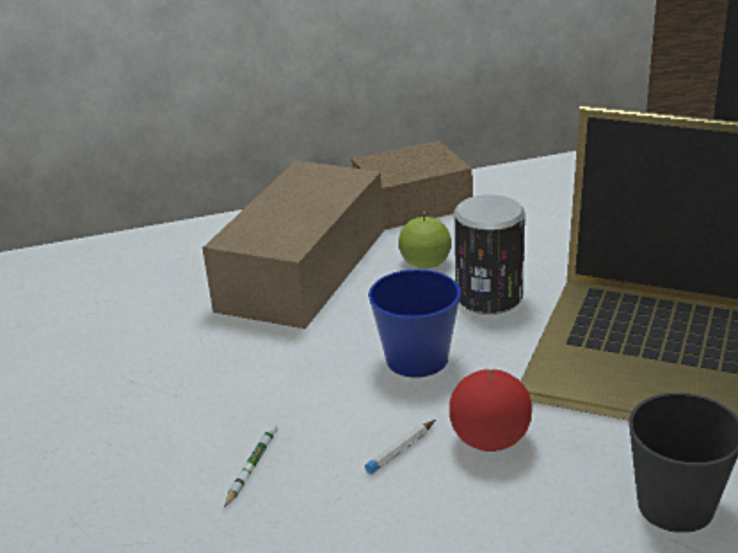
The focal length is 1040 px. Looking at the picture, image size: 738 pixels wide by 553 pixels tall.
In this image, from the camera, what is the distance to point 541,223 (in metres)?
1.274

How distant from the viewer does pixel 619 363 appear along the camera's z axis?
995 mm

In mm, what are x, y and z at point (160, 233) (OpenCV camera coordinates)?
(-255, -52, 1304)

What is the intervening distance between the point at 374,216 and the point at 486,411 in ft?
1.374

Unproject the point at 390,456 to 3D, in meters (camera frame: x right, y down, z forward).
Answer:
(0.019, 0.157, 0.907)

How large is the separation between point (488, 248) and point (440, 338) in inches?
4.87

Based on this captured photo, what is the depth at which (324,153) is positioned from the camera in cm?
152.2

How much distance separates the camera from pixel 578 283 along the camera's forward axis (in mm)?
1125

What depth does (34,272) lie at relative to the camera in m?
1.238

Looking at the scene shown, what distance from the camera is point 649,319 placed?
41.56 inches

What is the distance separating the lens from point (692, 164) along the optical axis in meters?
1.029

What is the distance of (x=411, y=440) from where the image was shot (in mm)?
923

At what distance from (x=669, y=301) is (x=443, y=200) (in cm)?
33.1

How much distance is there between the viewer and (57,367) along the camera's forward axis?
106.9 centimetres

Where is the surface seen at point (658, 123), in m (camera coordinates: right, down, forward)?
(0.290, -0.153, 1.027)

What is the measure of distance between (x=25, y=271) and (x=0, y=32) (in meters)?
0.308
